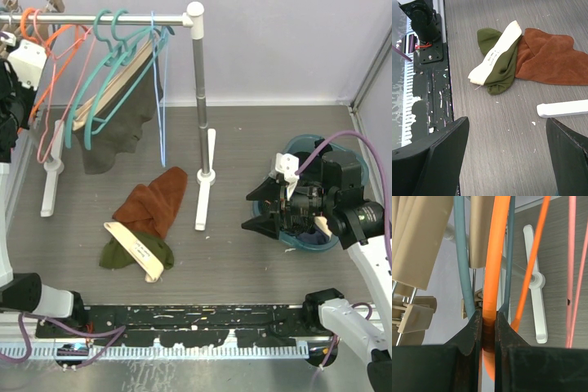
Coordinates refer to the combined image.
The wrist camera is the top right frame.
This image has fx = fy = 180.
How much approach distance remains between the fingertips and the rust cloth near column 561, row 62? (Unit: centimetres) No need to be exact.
Around 28 cm.
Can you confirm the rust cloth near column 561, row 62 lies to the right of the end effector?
Yes.
